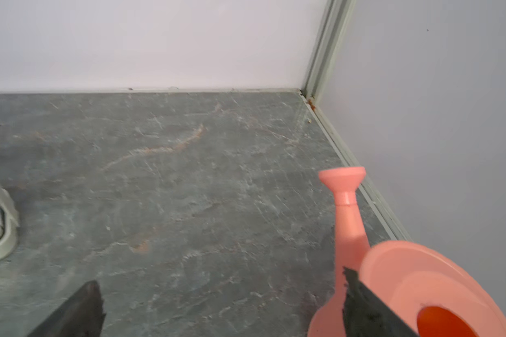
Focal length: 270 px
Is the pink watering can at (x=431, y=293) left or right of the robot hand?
Easy: right.
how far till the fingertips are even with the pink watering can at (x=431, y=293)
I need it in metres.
0.061 metres more.
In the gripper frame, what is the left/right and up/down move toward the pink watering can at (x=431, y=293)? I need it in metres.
It's 0.140 metres right and 0.078 metres down.
